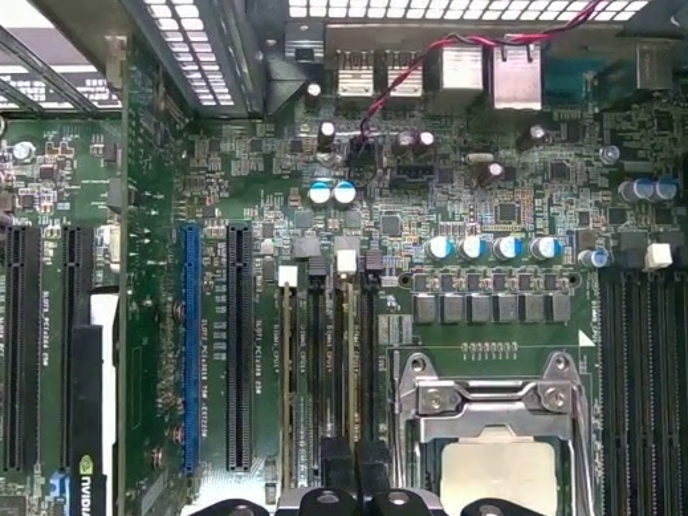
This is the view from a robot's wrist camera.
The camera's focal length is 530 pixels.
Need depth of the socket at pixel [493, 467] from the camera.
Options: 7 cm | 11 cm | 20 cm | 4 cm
20 cm
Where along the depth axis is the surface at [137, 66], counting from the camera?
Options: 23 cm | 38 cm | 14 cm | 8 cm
14 cm
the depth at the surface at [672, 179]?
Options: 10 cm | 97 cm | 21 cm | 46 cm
21 cm
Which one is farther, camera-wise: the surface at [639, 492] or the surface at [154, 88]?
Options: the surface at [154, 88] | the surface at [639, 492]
the surface at [639, 492]
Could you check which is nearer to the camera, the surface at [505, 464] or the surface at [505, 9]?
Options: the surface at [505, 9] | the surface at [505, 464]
the surface at [505, 9]
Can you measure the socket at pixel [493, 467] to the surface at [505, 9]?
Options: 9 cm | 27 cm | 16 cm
16 cm
